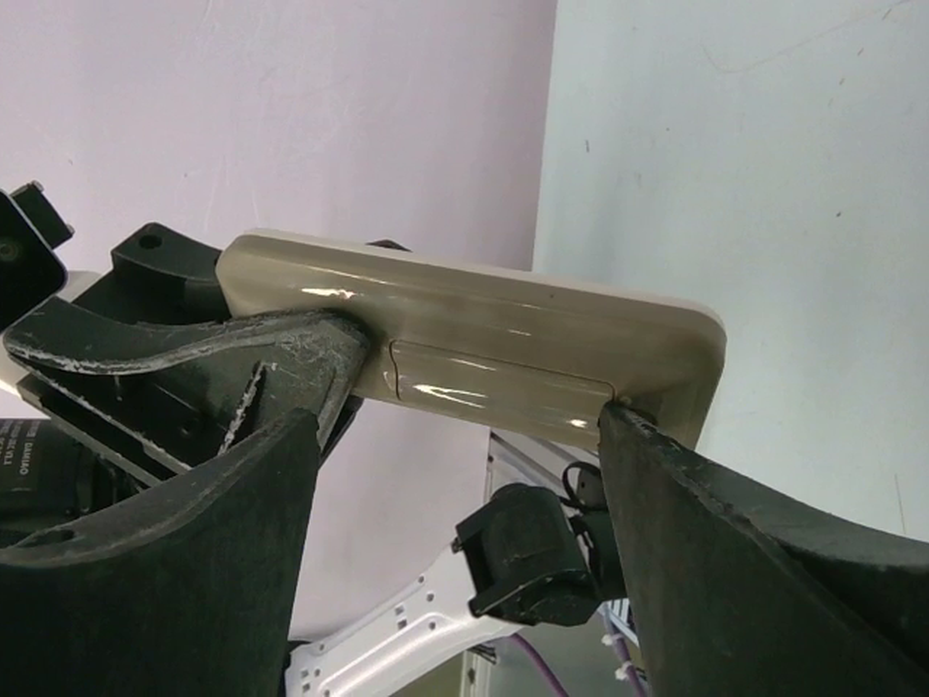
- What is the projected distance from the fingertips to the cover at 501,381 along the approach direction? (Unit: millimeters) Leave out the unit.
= 12
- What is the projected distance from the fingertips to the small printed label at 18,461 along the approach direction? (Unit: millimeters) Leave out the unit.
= 45
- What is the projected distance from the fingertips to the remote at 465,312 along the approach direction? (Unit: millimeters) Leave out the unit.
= 20
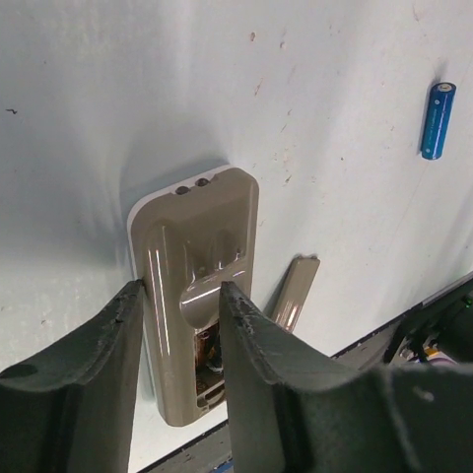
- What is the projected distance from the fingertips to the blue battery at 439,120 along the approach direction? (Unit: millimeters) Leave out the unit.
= 106
